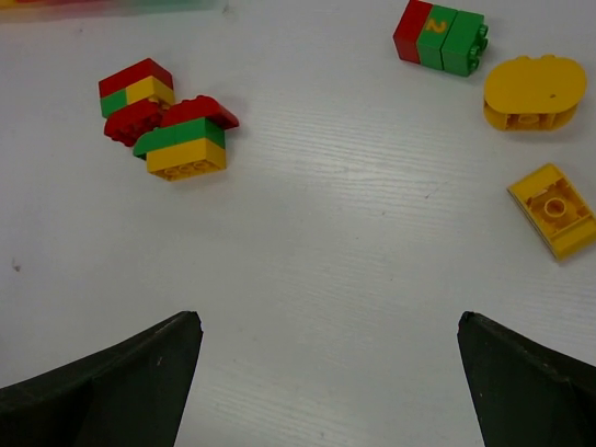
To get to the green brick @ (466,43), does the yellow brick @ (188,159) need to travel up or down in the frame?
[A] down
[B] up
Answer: B
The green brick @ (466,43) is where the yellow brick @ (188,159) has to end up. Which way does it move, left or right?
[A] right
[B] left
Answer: A
